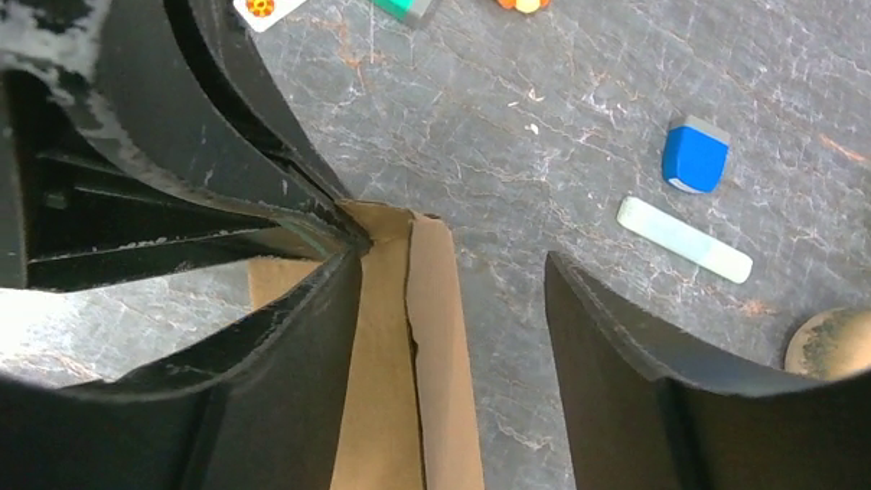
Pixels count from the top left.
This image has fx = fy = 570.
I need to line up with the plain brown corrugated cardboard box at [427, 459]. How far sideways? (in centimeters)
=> 0.7 cm left.
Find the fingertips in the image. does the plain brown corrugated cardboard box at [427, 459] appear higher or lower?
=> Lower.
